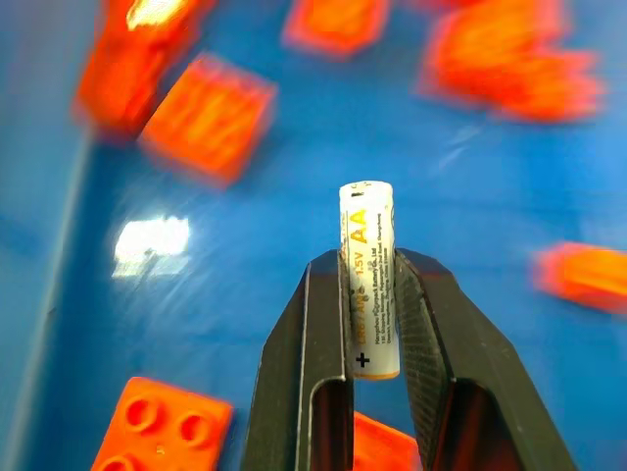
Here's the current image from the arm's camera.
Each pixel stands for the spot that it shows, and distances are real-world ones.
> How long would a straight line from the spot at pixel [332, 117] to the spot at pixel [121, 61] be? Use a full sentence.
The segment joining the spot at pixel [332, 117] and the spot at pixel [121, 61] has a length of 8.2 centimetres.
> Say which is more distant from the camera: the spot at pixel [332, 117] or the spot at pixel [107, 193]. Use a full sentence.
Of the spot at pixel [332, 117] and the spot at pixel [107, 193], the one sitting further away is the spot at pixel [332, 117].
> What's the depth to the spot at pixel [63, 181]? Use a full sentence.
From where the picture was taken, the spot at pixel [63, 181] is about 12.9 centimetres away.
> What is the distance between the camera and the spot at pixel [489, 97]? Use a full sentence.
From the look of it, the spot at pixel [489, 97] is 17.1 centimetres from the camera.
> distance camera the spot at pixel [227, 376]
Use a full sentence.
The z-distance from the camera to the spot at pixel [227, 376] is 11.9 centimetres.
